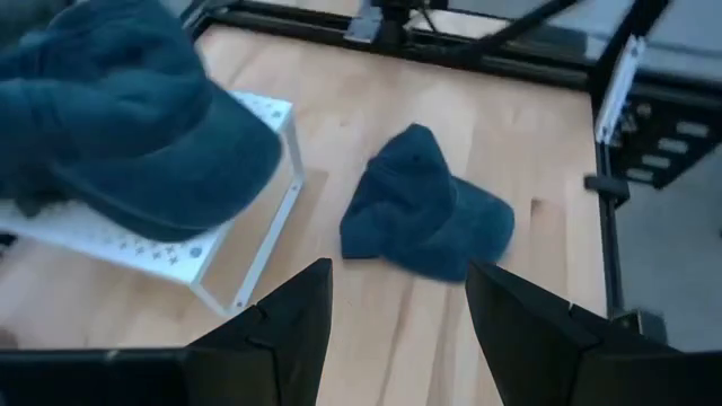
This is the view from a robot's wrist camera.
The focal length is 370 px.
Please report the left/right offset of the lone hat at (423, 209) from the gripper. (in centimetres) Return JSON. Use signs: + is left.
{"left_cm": -6.0}

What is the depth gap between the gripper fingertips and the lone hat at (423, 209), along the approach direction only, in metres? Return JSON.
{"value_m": 0.313}

